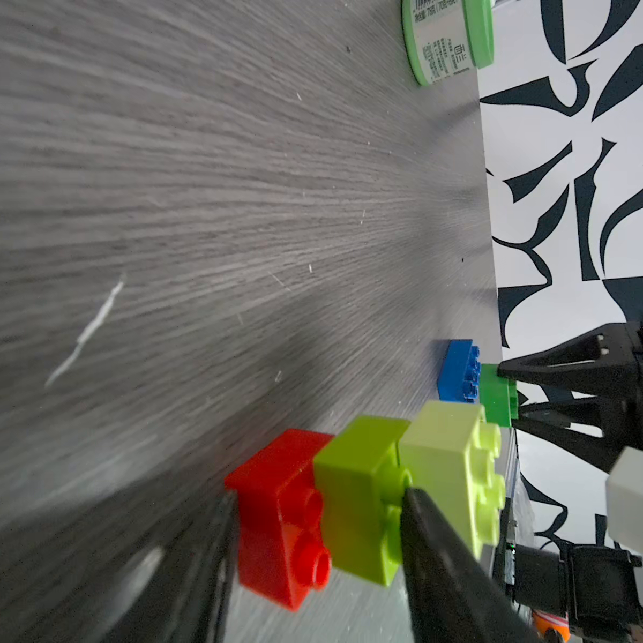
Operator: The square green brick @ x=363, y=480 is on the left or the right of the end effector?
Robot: Right
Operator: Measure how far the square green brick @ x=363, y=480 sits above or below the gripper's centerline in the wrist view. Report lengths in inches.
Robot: 0.6 inches up
